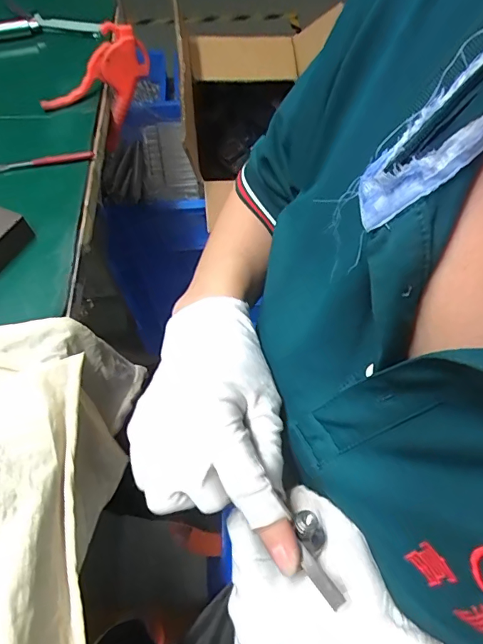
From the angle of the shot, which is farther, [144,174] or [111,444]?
[144,174]

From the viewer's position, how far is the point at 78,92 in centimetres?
49.5

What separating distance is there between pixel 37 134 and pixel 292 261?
0.43 m

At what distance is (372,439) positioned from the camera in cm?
20.1

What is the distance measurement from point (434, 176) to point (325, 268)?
6.7 centimetres

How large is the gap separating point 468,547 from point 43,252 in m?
0.36

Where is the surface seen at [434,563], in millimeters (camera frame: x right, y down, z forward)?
(79, 99, 179)

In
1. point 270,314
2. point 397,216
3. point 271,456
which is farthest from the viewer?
point 270,314

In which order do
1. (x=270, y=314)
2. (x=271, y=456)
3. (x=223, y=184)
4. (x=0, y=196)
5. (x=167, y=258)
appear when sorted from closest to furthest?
1. (x=271, y=456)
2. (x=270, y=314)
3. (x=0, y=196)
4. (x=223, y=184)
5. (x=167, y=258)

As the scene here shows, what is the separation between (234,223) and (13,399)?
0.20m

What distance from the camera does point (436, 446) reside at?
0.590 ft

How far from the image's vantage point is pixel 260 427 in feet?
0.73

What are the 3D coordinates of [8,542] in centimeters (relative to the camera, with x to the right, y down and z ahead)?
(-13.7, 13.0, 25.6)

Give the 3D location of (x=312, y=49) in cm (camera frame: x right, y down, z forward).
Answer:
(13.5, -52.0, 83.2)

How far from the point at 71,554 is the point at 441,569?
0.23 meters

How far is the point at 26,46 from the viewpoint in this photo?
598mm

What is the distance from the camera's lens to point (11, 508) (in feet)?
0.87

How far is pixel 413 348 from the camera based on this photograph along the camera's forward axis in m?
0.20

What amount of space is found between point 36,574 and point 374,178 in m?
0.28

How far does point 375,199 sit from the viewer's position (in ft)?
0.60

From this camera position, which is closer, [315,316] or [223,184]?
[315,316]

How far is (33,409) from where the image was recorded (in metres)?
0.30

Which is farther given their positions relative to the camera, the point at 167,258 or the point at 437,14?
the point at 167,258
